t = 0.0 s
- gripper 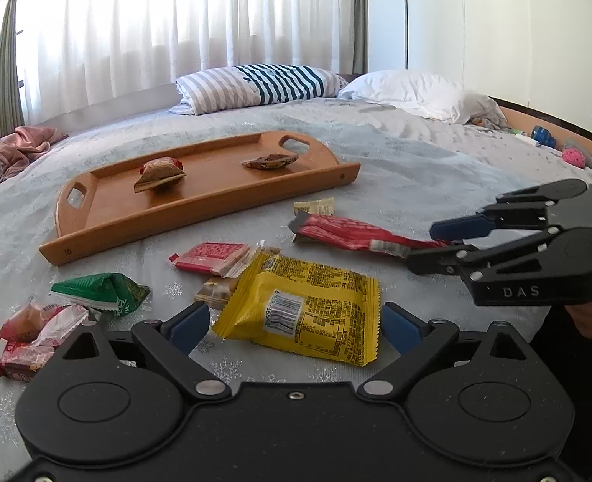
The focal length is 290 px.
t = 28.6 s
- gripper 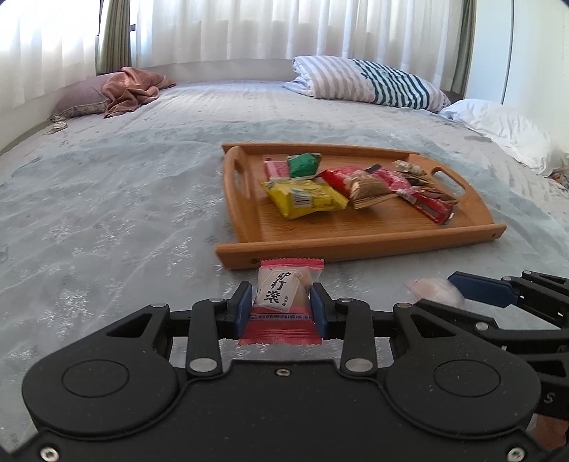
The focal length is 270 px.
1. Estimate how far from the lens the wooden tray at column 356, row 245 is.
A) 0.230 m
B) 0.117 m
A)
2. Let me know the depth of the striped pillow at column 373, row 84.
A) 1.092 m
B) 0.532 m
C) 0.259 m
A)
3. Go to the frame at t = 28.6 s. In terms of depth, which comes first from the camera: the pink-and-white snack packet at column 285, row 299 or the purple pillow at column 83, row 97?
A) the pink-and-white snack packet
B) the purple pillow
A)
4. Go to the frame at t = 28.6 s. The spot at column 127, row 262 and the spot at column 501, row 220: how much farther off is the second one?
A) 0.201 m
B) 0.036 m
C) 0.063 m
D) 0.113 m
D)
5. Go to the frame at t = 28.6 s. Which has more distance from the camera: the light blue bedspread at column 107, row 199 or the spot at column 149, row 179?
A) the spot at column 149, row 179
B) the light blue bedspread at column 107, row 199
A)
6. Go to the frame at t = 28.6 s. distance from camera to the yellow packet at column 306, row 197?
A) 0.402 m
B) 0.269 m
B)
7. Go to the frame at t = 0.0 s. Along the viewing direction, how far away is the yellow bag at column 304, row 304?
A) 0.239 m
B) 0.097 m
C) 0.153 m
C)
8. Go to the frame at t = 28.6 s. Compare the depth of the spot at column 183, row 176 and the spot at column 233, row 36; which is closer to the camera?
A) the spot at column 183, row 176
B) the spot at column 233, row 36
A)
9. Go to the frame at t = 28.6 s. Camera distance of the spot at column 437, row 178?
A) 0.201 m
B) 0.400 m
B)
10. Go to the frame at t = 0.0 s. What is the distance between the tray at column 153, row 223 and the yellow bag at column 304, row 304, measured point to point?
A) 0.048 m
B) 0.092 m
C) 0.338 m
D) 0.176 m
D)
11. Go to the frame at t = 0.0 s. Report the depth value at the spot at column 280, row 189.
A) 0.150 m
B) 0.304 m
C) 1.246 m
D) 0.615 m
B)
